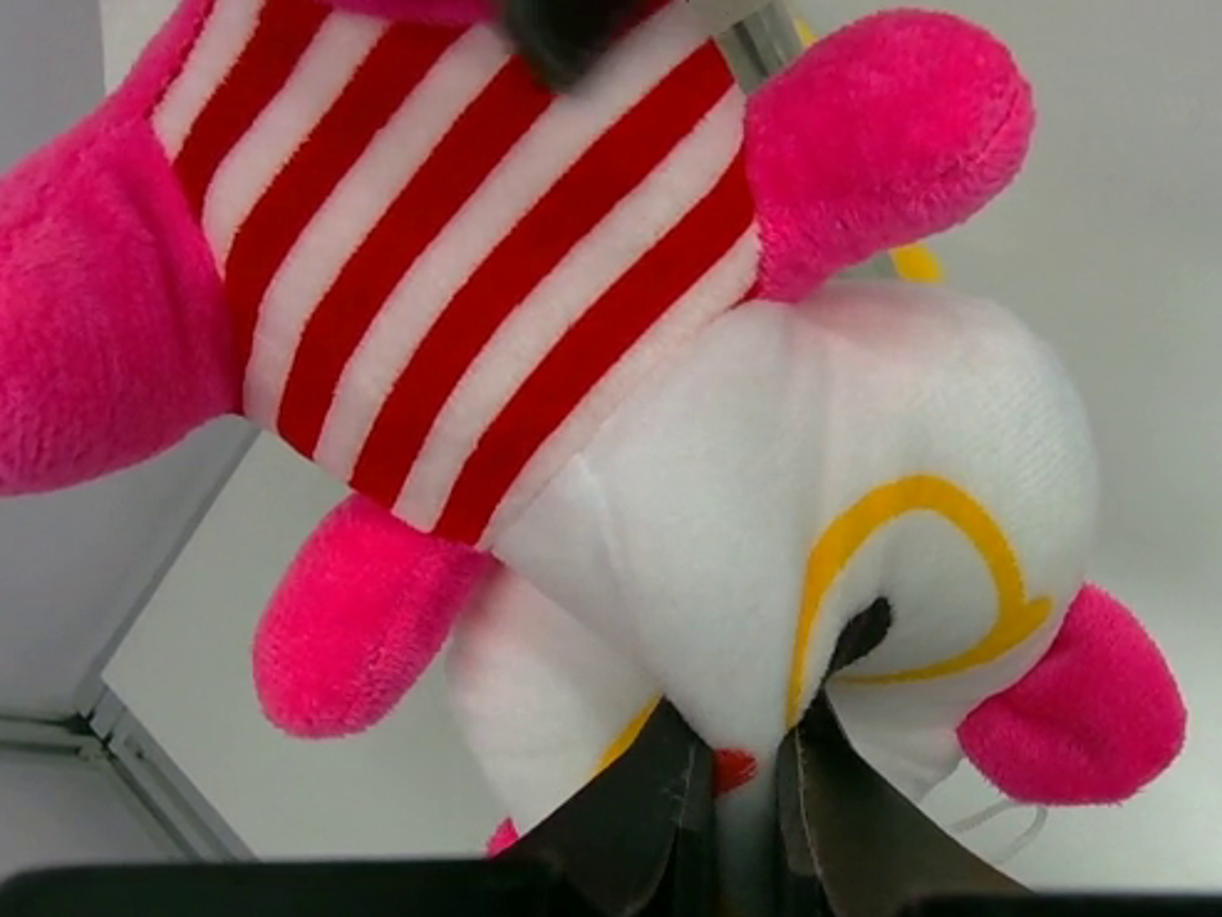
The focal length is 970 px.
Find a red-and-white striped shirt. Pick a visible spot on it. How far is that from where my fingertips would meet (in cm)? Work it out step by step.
Where the fingertips would meet: pixel (747, 696), depth ≈ 14.9 cm
Red-and-white striped shirt: pixel (467, 254), depth ≈ 11.0 cm
Forward = object depth - fingertip depth = 11.0 - 14.9 = -3.9 cm
Right of the fingertips ≈ -3.2 cm
Down from the fingertips ≈ -5.5 cm
Distance = sqrt(forward^2 + right^2 + down^2) = sqrt((-3.9)^2 + (-3.2)^2 + (-5.5)^2) = 7.5 cm
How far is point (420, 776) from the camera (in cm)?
59.9
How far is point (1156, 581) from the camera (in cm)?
47.3
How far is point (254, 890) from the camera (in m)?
0.034
